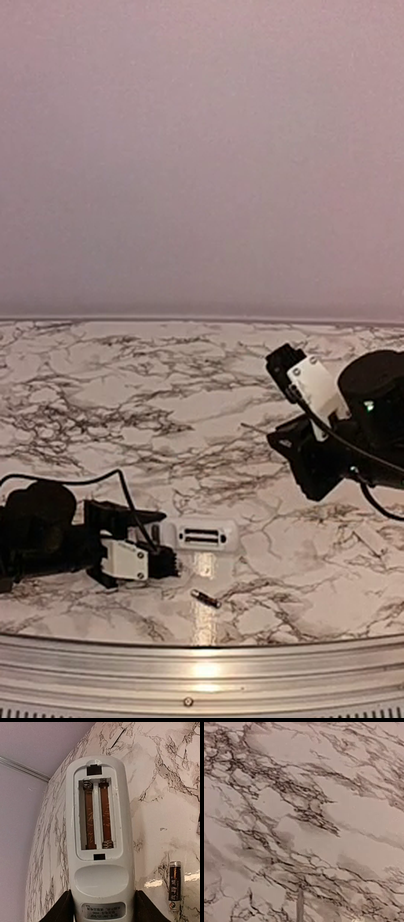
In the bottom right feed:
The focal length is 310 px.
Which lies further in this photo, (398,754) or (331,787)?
(398,754)

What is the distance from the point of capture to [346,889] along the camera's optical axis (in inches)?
13.91

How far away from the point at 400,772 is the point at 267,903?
303 mm

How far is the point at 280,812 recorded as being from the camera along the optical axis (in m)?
0.413

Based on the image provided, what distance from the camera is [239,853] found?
370 millimetres

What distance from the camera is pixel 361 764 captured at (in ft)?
1.599

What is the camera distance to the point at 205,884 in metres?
0.341

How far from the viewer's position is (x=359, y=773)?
18.69 inches

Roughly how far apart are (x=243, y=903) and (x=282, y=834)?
0.103 meters

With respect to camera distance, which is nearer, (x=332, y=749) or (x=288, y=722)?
(x=332, y=749)

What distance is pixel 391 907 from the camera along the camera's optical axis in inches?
13.53

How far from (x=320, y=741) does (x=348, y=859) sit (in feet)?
0.752

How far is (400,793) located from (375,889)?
172mm

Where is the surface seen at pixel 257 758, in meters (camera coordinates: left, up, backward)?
(0.071, 0.099, -0.475)

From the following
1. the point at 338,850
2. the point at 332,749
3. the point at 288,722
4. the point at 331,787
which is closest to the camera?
the point at 338,850

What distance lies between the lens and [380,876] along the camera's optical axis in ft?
1.207

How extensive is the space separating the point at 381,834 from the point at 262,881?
0.555 ft

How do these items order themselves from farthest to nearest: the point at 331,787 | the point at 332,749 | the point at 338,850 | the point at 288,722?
the point at 288,722 > the point at 332,749 > the point at 331,787 > the point at 338,850

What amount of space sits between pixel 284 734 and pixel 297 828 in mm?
200

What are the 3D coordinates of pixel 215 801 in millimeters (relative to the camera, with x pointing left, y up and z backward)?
(121, 28, -417)

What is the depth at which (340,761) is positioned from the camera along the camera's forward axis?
0.489m

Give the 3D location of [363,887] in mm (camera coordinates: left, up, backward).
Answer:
(-71, -76, -357)
